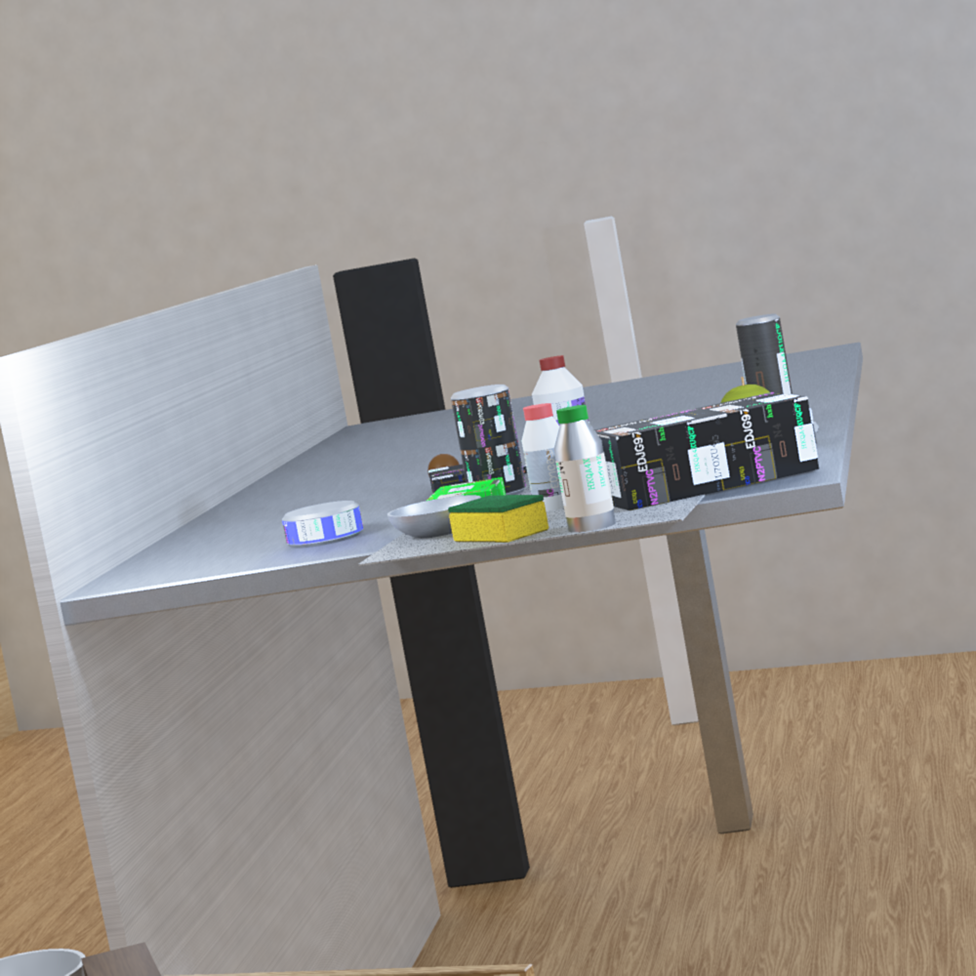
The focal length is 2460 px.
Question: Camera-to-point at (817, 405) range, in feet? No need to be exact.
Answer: 10

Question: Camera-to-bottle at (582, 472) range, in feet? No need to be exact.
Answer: 8

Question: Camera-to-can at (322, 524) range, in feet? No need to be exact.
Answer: 9

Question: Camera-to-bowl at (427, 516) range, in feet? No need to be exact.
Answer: 8

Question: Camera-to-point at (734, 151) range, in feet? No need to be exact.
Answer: 17

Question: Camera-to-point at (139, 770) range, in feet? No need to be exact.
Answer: 9

